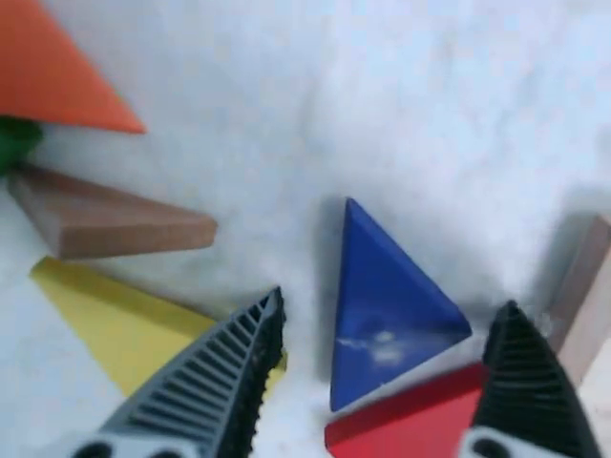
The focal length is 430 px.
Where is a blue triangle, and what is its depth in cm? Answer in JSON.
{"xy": [395, 322], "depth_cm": 10.5}
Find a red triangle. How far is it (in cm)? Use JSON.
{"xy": [50, 83], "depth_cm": 7.6}
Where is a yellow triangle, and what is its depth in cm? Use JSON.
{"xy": [132, 331], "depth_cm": 10.9}
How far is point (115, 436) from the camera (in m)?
0.07
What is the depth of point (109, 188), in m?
0.10
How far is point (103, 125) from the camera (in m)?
0.08
